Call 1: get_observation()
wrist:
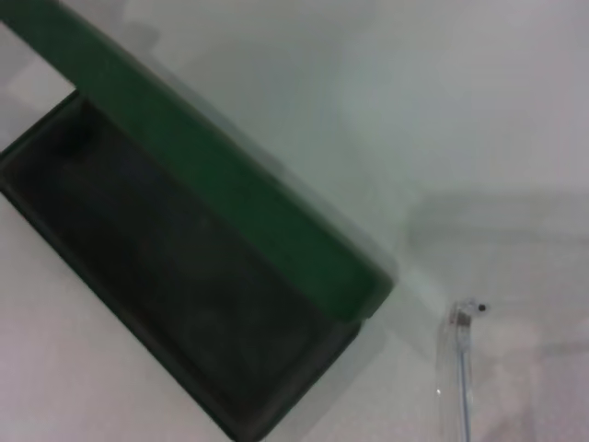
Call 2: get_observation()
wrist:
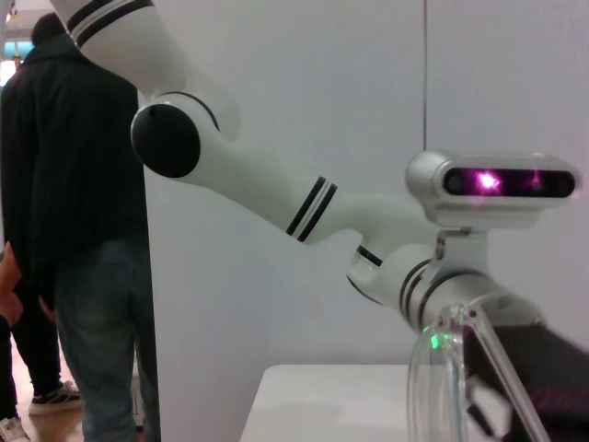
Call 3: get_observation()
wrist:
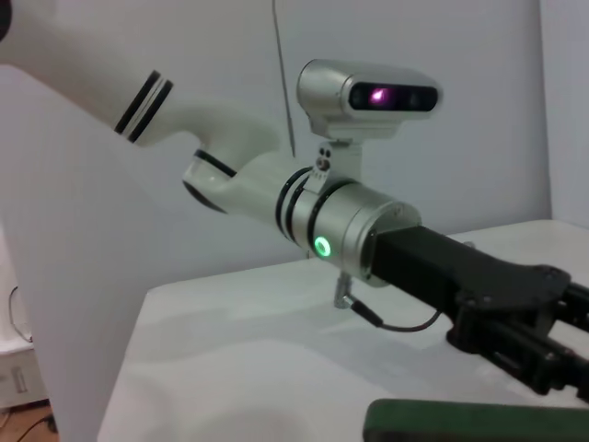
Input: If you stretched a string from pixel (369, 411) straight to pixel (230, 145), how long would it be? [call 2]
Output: 355 mm
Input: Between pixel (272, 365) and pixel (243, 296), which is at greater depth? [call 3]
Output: Pixel (243, 296)
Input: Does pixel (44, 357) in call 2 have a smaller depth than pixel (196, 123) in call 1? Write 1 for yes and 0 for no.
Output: 0
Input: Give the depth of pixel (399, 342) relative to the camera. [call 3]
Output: 479 mm
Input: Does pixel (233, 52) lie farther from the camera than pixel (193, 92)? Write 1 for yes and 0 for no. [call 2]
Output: 1
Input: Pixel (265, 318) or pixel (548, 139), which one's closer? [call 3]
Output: Pixel (265, 318)
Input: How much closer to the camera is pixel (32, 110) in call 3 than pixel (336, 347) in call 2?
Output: 106 mm
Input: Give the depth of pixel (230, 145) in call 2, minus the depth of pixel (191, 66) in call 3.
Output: -240 mm
